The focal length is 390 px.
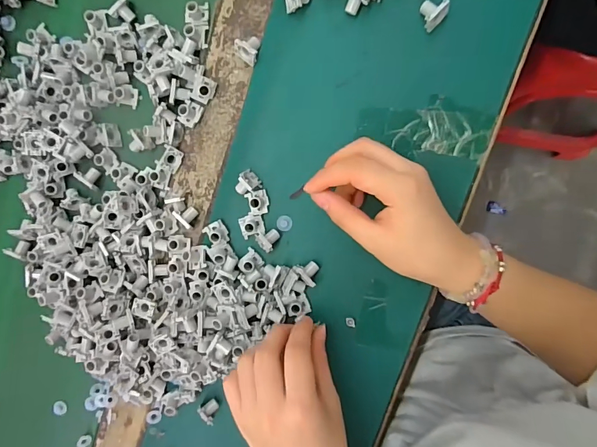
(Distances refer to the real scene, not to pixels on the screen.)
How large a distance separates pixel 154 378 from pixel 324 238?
19.7 cm

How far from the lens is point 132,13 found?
340 millimetres

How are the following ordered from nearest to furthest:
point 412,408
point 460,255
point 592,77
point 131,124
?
point 460,255
point 131,124
point 412,408
point 592,77

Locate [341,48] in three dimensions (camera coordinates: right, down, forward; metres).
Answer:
(0.035, -0.144, 0.324)

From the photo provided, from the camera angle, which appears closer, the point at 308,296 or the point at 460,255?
the point at 460,255

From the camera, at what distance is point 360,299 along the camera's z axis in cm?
34.3

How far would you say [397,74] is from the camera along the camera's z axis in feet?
1.066

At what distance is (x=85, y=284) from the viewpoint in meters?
0.354

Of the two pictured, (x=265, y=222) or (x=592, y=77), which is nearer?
(x=265, y=222)

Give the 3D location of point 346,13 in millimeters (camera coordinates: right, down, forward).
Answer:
(39, -171, 321)

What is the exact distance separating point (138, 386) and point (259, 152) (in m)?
0.235

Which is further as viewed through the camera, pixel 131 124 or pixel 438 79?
pixel 131 124

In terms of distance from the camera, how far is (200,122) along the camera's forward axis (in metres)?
0.339

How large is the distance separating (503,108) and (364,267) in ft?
0.554

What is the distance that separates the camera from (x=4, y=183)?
0.372 metres

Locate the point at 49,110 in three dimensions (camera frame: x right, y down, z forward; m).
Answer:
(-0.224, -0.102, 0.346)

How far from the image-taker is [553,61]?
67.3cm

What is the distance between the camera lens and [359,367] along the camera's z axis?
1.154 ft

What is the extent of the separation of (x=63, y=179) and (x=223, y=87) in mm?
175

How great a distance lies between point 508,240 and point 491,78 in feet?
2.868

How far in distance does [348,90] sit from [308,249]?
5.47 inches

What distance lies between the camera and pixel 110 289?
34.5cm

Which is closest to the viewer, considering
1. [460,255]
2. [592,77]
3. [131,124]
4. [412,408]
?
[460,255]
